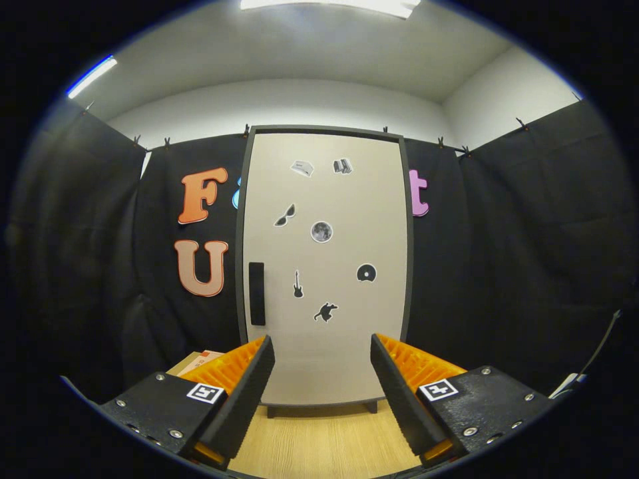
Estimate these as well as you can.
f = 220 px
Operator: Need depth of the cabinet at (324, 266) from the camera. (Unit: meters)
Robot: 0.362 m or so.
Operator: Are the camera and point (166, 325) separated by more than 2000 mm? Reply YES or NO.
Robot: NO
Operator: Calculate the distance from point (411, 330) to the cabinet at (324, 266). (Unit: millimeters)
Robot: About 991 mm, straight-line.
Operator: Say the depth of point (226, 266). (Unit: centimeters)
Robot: It's about 93.8 cm away.
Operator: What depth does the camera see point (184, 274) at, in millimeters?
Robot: Maybe 915 mm.
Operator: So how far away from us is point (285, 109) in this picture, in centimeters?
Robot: It's about 117.2 cm away.
